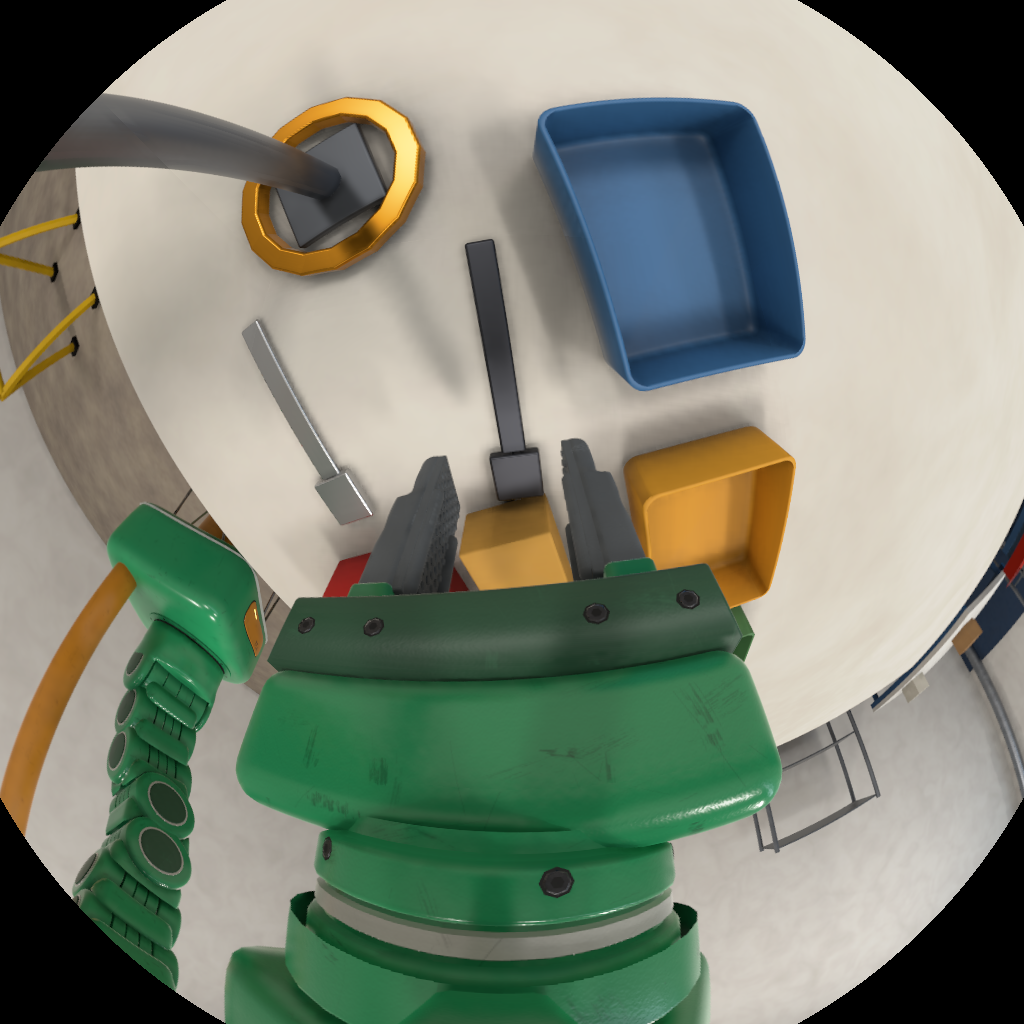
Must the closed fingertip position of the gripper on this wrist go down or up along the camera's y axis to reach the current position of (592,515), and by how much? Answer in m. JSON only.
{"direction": "down", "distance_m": 0.017}

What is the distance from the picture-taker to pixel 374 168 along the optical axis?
0.113m

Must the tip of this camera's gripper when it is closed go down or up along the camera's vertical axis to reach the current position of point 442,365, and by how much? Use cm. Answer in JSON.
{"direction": "up", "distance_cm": 7.0}

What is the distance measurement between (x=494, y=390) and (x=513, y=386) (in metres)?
0.011

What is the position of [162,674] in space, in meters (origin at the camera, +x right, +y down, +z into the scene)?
(-0.545, 0.253, 0.313)

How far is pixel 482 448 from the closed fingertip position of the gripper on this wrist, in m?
0.078

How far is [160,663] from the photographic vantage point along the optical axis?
31.4 cm

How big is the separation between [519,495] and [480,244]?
15.7 cm

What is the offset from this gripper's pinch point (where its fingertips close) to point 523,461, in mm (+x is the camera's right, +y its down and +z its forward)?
(9, -16, 67)

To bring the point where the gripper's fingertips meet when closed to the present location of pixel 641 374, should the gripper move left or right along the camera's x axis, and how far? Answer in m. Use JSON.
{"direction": "right", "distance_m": 0.068}

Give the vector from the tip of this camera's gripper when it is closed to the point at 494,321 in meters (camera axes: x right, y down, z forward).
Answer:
(-0.008, -0.088, 0.020)

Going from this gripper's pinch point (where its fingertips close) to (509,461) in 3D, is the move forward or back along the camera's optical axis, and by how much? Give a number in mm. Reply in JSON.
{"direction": "forward", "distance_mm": 67}

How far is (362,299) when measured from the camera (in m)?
0.165

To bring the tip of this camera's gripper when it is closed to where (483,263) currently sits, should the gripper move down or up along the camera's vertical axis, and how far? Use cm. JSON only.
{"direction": "up", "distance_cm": 11.5}

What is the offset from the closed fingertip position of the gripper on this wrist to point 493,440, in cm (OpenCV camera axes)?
(-1.0, -2.9, 6.8)

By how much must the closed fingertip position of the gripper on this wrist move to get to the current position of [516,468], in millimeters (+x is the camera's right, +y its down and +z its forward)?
(5, -12, 70)

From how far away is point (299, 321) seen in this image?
16.9 centimetres

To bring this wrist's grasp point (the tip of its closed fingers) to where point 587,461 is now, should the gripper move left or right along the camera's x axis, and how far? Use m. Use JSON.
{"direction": "right", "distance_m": 0.029}

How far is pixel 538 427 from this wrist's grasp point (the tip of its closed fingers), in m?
0.075

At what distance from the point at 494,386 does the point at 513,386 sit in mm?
11
